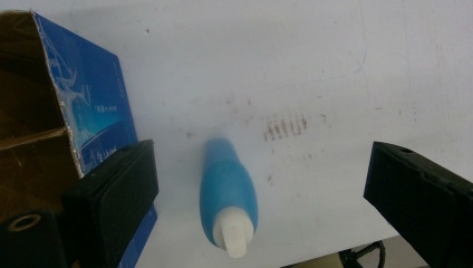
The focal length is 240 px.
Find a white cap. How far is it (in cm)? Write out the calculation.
Position in the image: (233, 230)
Endpoints: (224, 249), (242, 210)
Apparent size = √((242 - 224)² + (249 - 210)²) = 43 px
True size ≈ 3.3 cm
Depth = focal length × true size / apparent size = 240 × 3.3 / 43 = 18.4 cm
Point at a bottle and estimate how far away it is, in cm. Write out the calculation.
Position in the image: (229, 203)
Endpoints: (200, 198), (256, 198)
Apparent size = 256 - 200 = 56 px
True size ≈ 5.3 cm
Depth = focal length × true size / apparent size = 240 × 5.3 / 56 = 22.7 cm
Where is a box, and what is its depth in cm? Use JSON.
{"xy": [66, 121], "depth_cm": 18.2}
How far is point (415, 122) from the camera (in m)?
0.412
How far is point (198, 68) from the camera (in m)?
0.353
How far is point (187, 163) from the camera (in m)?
0.370
